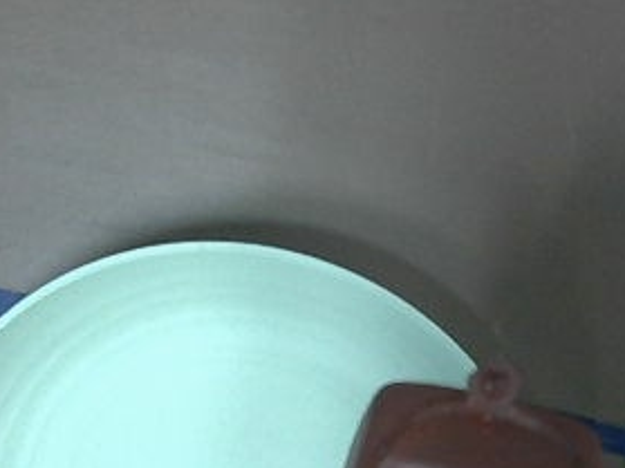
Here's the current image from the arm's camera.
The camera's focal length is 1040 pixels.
Need depth of the surface at 424,303 from the camera.
A) 6.7 cm
B) 32.2 cm
C) 11.3 cm
D) 19.1 cm
B) 32.2 cm
what is distance between the surface at 135,72 and the surface at 473,294
A) 12.3 cm
B) 5.9 cm
A) 12.3 cm
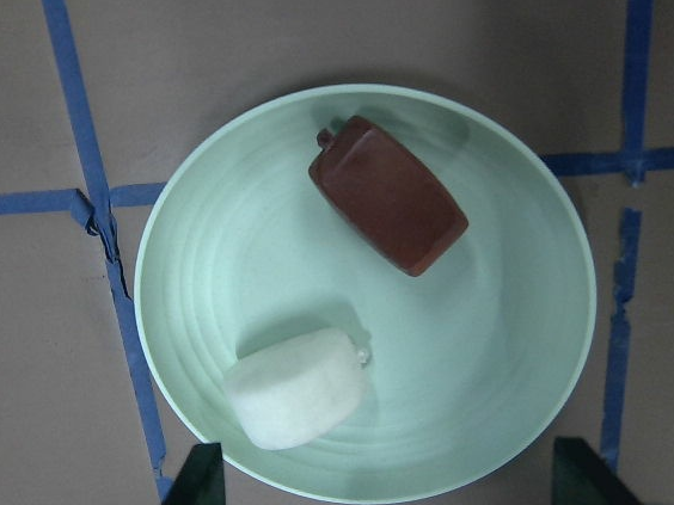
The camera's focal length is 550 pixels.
Need depth of the reddish-brown bun at 388,210 from the camera.
A) 33.1 cm
B) 20.8 cm
B) 20.8 cm
what is distance between the surface at 182,104 and the white bun at 298,388
A) 6.9 cm
B) 13.1 cm
B) 13.1 cm
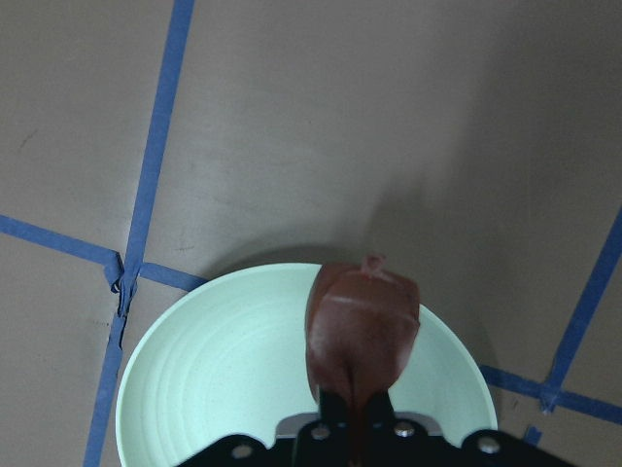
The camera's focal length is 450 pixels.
Need depth of the brown bun at 362,326 from the camera.
A) 84.0 cm
B) 27.1 cm
C) 15.4 cm
D) 47.7 cm
C) 15.4 cm
what is distance between the surface at 432,317 and the brown bun at 362,326
A) 4.5 cm
B) 7.3 cm
B) 7.3 cm
